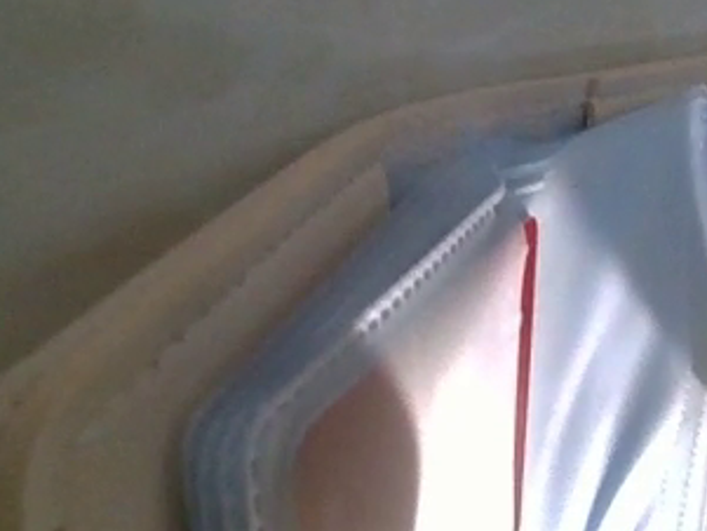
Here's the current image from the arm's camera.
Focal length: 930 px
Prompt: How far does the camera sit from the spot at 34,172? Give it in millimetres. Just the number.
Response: 78

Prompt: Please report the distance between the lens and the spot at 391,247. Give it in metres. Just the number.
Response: 0.085

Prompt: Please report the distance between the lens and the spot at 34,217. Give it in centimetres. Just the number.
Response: 7.9

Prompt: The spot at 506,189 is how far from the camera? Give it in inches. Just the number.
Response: 3.8

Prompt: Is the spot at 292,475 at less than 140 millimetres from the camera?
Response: yes

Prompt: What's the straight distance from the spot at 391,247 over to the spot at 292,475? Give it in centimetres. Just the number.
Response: 2.5

